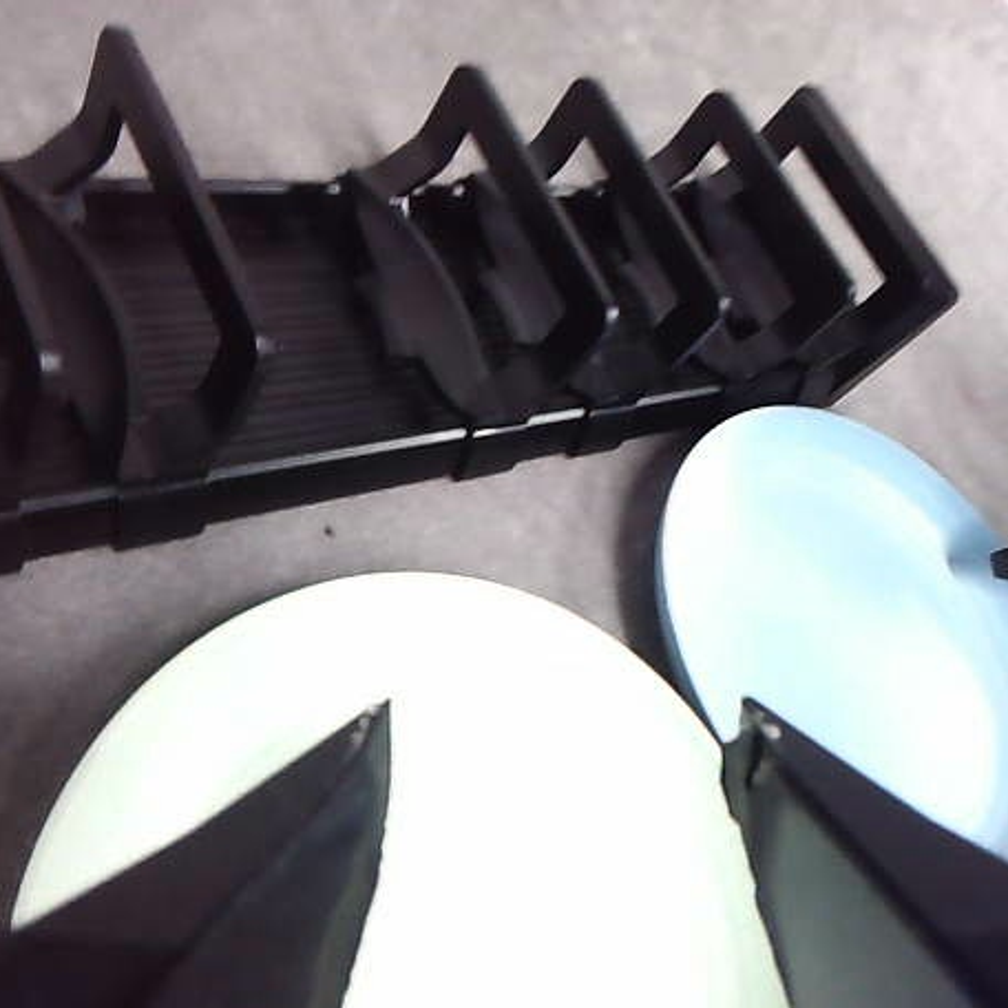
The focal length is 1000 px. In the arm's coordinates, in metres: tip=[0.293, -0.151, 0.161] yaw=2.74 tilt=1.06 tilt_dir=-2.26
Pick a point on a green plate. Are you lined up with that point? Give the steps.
Green plate: pixel (505, 754)
Spot straight below the gripper: (275, 978)
Offset right in the picture ≈ 0.056 m
Offset up in the picture ≈ 0.067 m
Picture right, in the arm's axes = (cos(yaw), sin(yaw)) = (cos(2.74), sin(2.74)) = (-0.920, 0.391)
Picture up, in the arm's axes = (-sin(yaw), cos(yaw)) = (-0.391, -0.920)
Move = offset right × picture right + offset up × picture up = 0.056 × (-0.920, 0.391) + 0.067 × (-0.391, -0.920) = (-0.078, -0.040) m
New position = tip + move = (0.293, -0.151) + (-0.078, -0.040) = (0.215, -0.191) m
Distance to move = √((-0.078)² + (-0.040)²) = 0.088 m
Lined up (within 0.02 m)? 0.088 ≥ 0.02, so no
